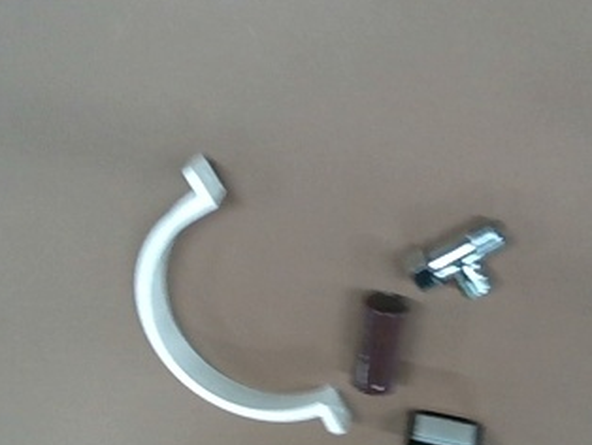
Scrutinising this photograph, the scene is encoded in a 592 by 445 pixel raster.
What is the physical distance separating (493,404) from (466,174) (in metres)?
0.16

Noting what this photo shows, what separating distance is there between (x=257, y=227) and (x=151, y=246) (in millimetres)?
67

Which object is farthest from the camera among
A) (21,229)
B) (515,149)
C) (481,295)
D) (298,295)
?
(21,229)

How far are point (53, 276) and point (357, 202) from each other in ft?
0.72

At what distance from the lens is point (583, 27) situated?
386mm

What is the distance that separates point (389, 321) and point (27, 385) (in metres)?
0.28

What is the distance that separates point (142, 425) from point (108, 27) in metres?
0.28

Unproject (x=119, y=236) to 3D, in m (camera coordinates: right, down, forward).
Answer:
(-0.114, 0.010, 0.499)

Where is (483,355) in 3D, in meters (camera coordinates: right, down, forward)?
(0.122, 0.087, 0.462)

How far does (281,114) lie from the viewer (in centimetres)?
44.5

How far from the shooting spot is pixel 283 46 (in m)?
0.43

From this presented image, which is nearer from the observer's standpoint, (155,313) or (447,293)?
(447,293)

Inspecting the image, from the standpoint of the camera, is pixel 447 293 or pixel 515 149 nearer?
pixel 515 149

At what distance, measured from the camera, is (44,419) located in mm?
568

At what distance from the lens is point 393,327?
451 mm

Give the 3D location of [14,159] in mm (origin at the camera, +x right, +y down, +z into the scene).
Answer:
(-179, -40, 499)

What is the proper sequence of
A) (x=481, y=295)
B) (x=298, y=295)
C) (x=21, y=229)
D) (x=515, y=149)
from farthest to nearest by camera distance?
(x=21, y=229) > (x=298, y=295) > (x=481, y=295) > (x=515, y=149)

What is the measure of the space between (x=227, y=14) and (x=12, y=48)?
0.14 meters

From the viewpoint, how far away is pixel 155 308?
0.49 m

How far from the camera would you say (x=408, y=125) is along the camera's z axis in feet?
1.40

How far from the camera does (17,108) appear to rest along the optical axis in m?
0.49

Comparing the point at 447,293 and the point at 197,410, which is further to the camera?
the point at 197,410

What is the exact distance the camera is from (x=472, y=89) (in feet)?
1.35
